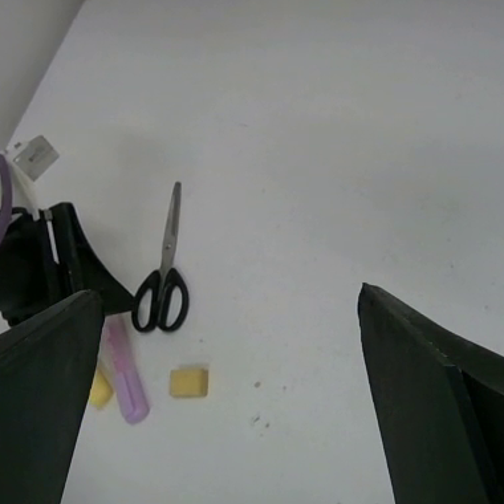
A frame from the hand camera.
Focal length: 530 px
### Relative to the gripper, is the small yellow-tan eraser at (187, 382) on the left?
Yes.

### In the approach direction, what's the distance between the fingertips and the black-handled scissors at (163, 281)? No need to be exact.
Approx. 21 cm.

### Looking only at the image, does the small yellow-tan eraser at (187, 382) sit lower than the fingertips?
Yes.

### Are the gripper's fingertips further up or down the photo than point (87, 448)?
Up.

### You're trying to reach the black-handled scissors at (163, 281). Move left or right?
Left.

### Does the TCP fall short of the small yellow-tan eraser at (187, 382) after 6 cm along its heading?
Yes.

